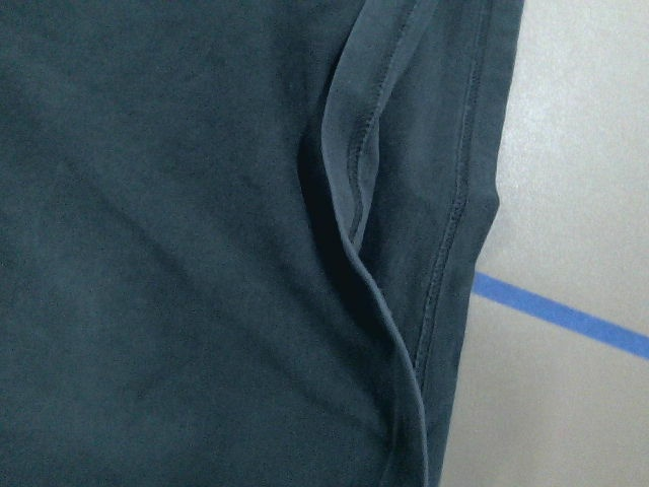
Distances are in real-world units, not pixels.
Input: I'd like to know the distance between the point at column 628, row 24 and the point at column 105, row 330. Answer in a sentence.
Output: The vector from the point at column 628, row 24 to the point at column 105, row 330 has a length of 29.1 cm.
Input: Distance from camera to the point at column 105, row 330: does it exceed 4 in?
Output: Yes.
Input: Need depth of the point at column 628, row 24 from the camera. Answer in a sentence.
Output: The point at column 628, row 24 sits 24.1 cm from the camera.
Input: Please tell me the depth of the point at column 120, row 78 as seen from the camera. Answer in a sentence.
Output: The point at column 120, row 78 sits 21.1 cm from the camera.
